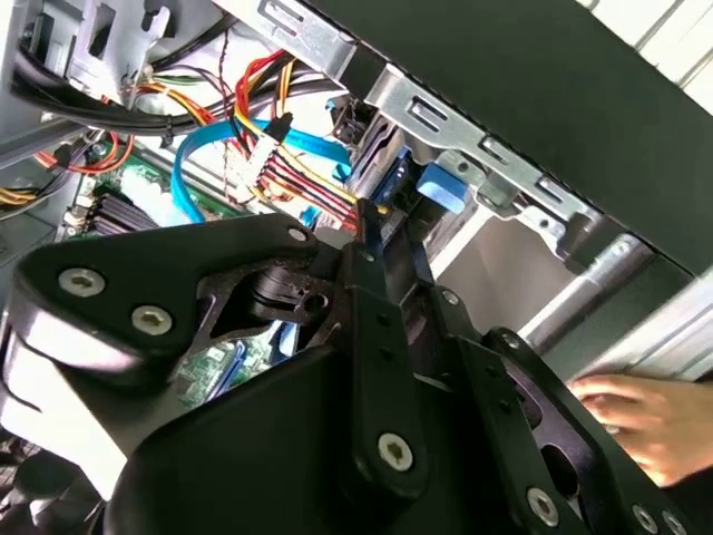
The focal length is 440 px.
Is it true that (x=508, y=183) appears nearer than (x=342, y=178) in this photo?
Yes

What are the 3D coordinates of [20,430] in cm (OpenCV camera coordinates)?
(-6.0, 3.0, 7.8)

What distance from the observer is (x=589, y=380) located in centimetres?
38.7

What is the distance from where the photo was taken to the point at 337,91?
222 millimetres

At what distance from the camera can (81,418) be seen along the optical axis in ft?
0.22

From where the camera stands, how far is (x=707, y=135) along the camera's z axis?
0.12 m

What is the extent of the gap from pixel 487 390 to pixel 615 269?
90 mm

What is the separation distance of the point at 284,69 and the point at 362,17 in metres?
0.11

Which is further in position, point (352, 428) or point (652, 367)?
point (652, 367)

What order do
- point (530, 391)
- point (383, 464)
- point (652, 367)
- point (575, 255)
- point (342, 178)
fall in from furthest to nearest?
point (652, 367)
point (342, 178)
point (575, 255)
point (530, 391)
point (383, 464)

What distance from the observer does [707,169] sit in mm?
125

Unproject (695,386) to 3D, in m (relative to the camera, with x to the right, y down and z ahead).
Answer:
(0.285, 0.101, 0.365)

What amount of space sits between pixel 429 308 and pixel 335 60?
0.07m

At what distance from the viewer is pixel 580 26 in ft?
0.36

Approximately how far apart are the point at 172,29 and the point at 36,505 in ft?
1.11

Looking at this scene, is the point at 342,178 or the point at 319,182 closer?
the point at 319,182

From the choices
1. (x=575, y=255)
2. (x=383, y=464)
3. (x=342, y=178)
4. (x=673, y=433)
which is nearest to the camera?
(x=383, y=464)

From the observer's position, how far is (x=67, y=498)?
1.048 feet

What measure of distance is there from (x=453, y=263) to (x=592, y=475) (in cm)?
22.7

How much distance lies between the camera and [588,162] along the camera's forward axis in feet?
0.41

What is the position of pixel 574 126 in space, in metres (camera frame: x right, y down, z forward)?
(0.061, -0.039, 0.121)

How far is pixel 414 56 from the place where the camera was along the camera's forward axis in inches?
4.52

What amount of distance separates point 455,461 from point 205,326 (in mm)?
55
